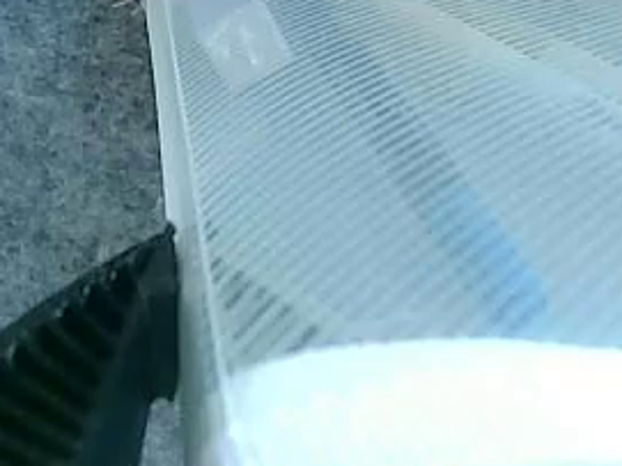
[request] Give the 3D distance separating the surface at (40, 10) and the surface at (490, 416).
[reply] 18.9 centimeters
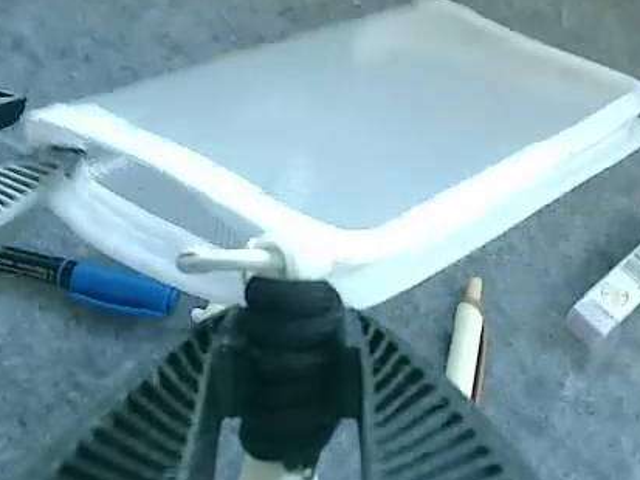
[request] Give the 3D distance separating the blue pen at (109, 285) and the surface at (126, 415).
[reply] 17.6 centimeters
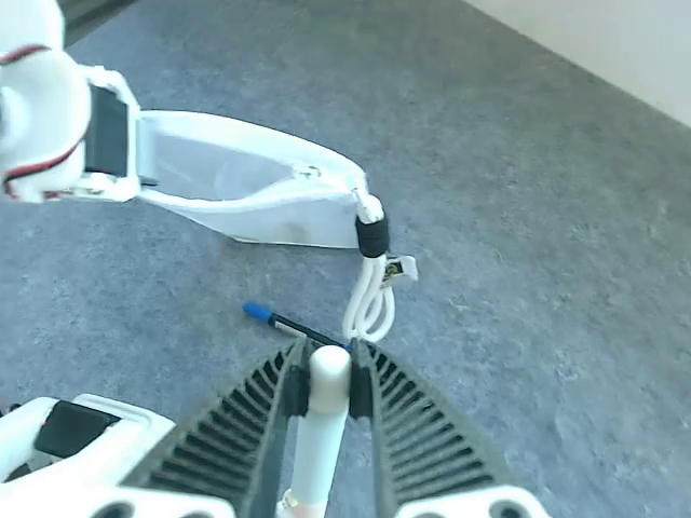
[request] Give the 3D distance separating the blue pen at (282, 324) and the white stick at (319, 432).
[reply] 24.9 centimeters
